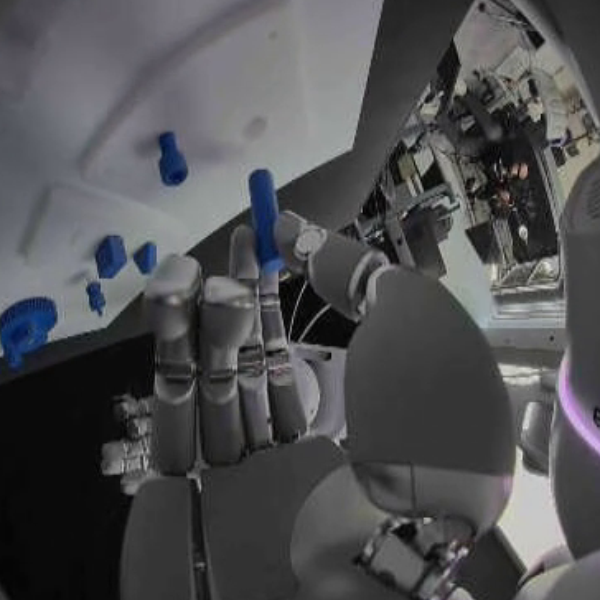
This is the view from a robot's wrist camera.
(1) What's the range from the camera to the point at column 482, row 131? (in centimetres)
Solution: It's roughly 151.2 centimetres from the lens.
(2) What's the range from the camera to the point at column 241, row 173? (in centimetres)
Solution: Somewhere near 16.1 centimetres.
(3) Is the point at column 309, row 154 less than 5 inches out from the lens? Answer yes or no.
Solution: No.
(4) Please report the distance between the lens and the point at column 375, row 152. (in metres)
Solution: 0.247 metres.
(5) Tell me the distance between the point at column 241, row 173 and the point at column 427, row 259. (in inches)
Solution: Close to 49.2 inches.
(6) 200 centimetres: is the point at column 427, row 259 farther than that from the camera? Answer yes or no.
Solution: No.
